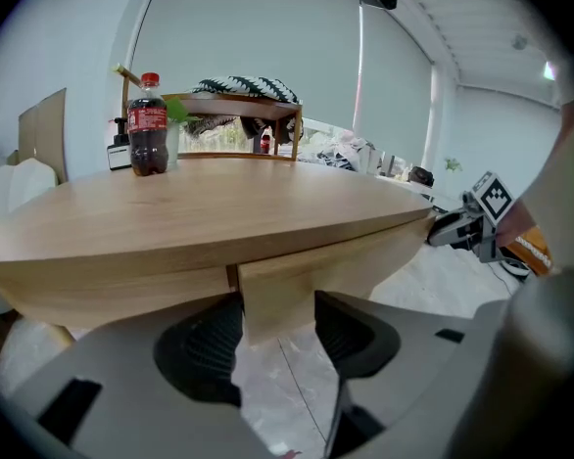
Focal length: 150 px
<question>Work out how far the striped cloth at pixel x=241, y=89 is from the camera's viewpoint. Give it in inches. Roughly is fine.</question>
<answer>14 inches</answer>
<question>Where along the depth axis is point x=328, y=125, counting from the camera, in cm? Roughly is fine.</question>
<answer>127 centimeters</answer>
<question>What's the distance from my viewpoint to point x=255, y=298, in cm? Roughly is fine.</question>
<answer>8 centimeters</answer>
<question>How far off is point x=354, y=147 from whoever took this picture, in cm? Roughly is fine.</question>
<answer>104 centimeters</answer>
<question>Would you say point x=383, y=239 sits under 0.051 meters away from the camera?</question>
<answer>no</answer>
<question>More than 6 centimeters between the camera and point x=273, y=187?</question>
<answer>yes</answer>
